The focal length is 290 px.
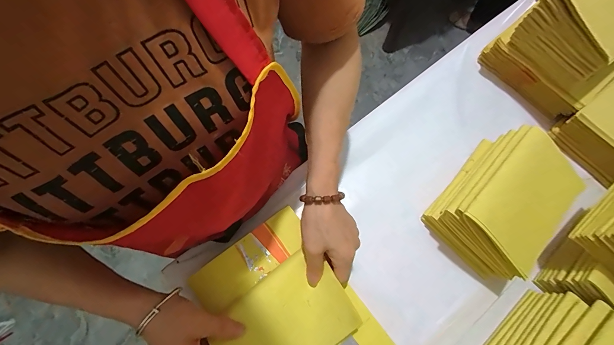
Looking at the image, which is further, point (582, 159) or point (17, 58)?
point (582, 159)

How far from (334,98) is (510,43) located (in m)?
0.336

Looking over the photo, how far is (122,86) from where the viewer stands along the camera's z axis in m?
0.163

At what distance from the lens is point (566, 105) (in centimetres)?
45.9

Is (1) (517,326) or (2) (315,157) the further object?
(1) (517,326)

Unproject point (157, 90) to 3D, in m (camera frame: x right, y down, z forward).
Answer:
(-0.089, -0.049, 0.174)

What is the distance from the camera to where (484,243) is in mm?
362

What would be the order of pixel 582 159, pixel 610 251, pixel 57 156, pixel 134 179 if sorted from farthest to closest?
pixel 582 159
pixel 610 251
pixel 134 179
pixel 57 156

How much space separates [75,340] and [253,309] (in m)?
1.324

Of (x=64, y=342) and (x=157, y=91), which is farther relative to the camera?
(x=64, y=342)

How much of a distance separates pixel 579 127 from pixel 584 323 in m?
0.288

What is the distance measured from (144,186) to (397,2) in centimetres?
217.6

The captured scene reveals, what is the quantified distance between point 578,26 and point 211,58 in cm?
46.5

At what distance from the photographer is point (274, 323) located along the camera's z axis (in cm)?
33.8

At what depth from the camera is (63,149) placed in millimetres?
163

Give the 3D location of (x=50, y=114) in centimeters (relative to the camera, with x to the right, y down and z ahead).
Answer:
(-12.9, -2.9, 14.8)

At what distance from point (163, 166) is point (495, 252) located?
1.231ft

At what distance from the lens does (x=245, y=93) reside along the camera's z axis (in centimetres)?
20.7

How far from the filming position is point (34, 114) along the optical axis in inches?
5.71

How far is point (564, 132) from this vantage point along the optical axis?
1.571ft

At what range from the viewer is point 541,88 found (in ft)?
1.550

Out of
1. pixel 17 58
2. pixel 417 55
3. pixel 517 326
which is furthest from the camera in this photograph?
pixel 417 55

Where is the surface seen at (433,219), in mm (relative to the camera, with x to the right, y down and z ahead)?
(182, 67, 422)
